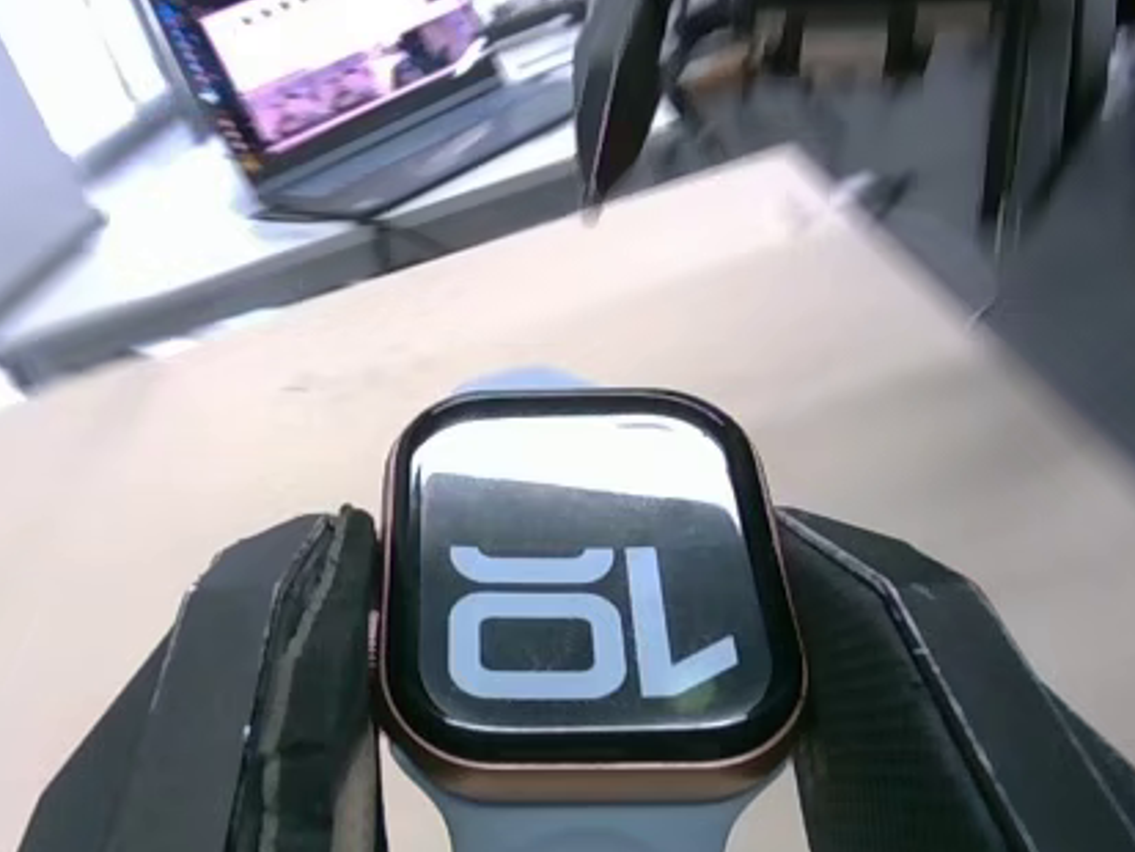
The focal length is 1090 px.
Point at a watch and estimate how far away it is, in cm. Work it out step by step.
Pixel: (592, 691)
Endpoints: (399, 761), (784, 761)
Apparent size = 784 − 399 = 385 px
Real size ≈ 2.9 cm
Distance from the camera = focal length × real size ÷ apparent size = 1090 × 2.9 ÷ 385 = 8.2 cm
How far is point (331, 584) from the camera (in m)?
0.09
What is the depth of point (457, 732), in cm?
8.1
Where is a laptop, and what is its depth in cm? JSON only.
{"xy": [333, 59], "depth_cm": 115.7}
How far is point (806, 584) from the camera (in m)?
0.09
